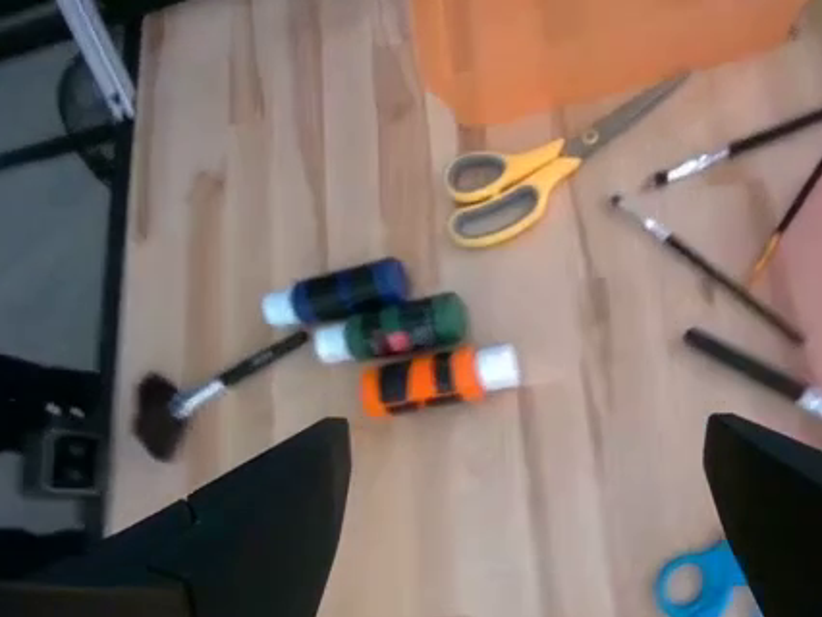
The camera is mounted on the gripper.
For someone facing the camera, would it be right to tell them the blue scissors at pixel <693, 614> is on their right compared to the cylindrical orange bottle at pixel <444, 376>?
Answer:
No
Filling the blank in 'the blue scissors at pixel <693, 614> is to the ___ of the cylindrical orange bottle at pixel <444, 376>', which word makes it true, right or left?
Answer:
Right
